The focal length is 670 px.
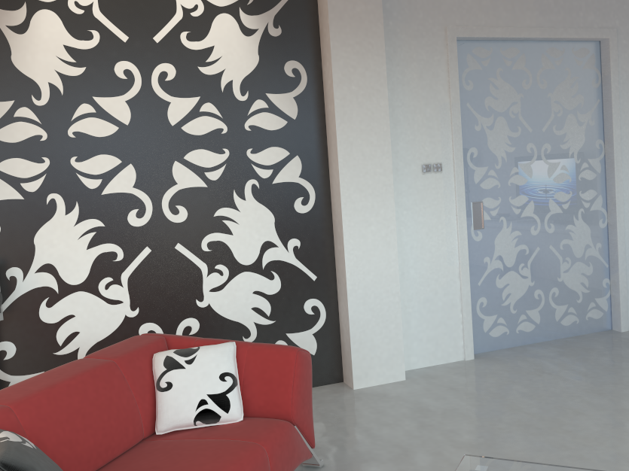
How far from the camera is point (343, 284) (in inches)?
184

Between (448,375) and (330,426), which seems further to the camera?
(448,375)

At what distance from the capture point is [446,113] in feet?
16.3

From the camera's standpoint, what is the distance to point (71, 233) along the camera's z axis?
4.23m

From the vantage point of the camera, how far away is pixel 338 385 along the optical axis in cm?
479

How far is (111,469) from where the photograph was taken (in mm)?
2797

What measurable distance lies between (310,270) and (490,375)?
1482 millimetres

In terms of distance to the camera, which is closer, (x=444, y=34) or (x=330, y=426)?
(x=330, y=426)

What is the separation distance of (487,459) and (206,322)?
2307 mm

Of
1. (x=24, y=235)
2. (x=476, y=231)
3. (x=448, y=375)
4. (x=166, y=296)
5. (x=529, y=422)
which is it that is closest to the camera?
(x=529, y=422)

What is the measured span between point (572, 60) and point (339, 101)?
87.9 inches

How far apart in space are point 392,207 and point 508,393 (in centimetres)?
146

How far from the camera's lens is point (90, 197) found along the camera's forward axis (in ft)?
13.9

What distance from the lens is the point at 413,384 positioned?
4.67 metres

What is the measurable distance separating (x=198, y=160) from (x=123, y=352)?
162 centimetres

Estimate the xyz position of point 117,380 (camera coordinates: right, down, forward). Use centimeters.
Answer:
(-88, 65, 304)

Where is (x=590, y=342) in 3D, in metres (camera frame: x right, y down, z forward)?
(2.24, 0.87, 5.36)

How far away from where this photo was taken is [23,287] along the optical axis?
4166mm

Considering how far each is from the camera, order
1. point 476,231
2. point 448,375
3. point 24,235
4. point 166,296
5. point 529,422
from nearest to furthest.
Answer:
point 529,422, point 24,235, point 166,296, point 448,375, point 476,231

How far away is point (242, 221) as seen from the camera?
4.55 meters

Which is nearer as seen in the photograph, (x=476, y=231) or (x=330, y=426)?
(x=330, y=426)

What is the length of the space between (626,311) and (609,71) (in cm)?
204

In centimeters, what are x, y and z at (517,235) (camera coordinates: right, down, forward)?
(164, 0, 535)
